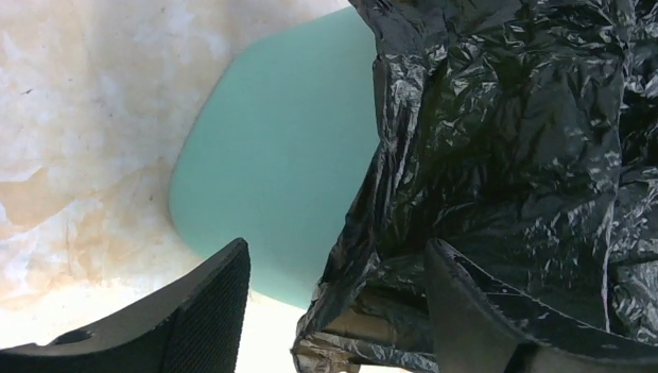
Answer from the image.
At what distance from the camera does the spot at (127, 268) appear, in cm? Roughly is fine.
About 29 cm from the camera.
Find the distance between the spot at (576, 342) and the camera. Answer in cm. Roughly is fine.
It's roughly 7 cm from the lens.
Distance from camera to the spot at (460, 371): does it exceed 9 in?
no
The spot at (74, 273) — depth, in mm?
The camera is 266 mm from the spot at (74, 273).
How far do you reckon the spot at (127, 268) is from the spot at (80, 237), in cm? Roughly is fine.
Somewhere around 4 cm.
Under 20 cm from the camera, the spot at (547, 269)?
yes
